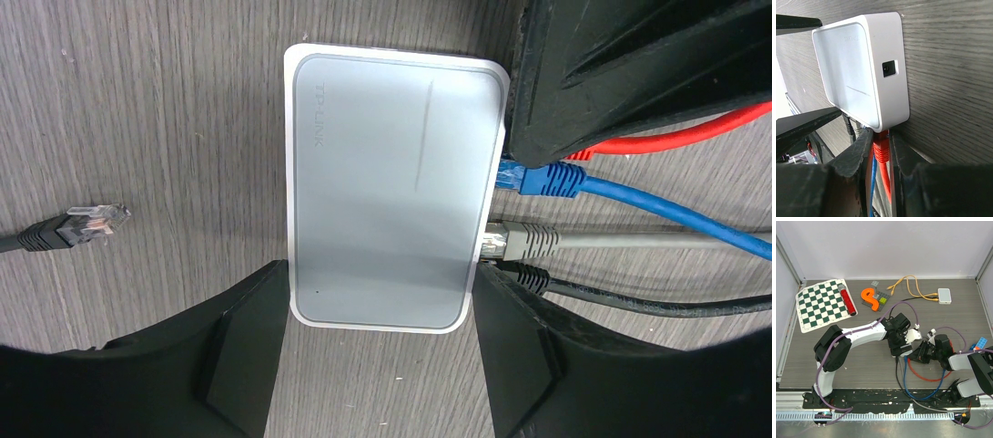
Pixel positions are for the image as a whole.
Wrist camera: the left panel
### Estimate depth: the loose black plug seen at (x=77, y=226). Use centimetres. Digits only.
14.0

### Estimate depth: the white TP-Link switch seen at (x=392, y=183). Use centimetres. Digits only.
13.0

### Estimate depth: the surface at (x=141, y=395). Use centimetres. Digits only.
5.7

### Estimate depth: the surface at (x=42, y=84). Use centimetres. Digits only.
13.6

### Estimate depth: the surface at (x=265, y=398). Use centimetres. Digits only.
11.5

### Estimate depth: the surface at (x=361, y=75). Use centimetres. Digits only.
11.5

